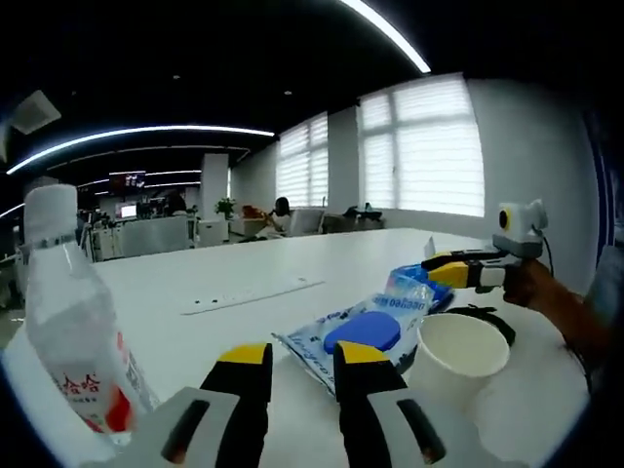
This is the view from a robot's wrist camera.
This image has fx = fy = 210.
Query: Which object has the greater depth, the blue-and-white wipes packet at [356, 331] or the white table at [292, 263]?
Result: the white table
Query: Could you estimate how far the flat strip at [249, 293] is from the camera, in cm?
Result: 39.3 centimeters
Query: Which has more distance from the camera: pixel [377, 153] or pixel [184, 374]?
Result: pixel [377, 153]
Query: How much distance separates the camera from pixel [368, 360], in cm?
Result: 8.4 centimeters
